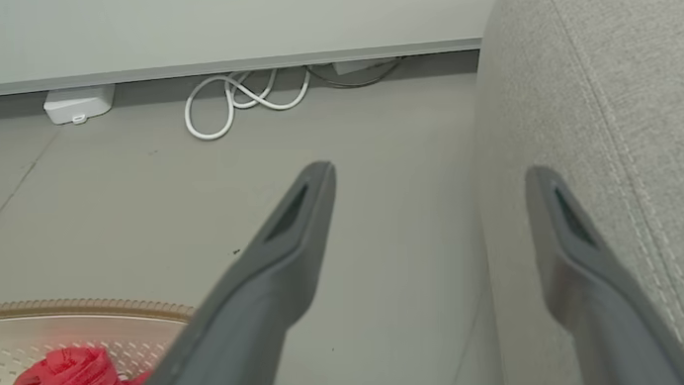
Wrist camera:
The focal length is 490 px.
### Order the point at (475, 370) and the point at (94, 275) by distance to the camera: which is closest?
point at (475, 370)

### Seen from the camera, which is farther off, the point at (550, 148) or the point at (103, 207)?
point at (103, 207)

### distance camera the point at (46, 171)
(Unit: cm) Leave out the unit.
78.1

### How far is the point at (274, 27) from where the picture was taken, in cm? Leave out the unit.
71.3

### At what distance from the camera does the point at (65, 81) appear, in cm? Leave out the unit.
80.9

